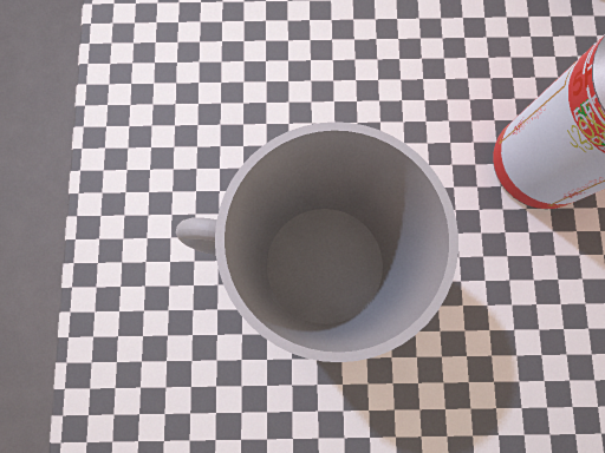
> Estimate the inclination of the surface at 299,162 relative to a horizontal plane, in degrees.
86 degrees
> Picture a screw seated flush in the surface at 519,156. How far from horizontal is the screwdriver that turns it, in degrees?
0 degrees
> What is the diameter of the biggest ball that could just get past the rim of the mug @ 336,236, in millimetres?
92 mm
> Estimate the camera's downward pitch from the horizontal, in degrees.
79 degrees
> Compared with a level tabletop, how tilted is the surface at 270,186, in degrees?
86 degrees
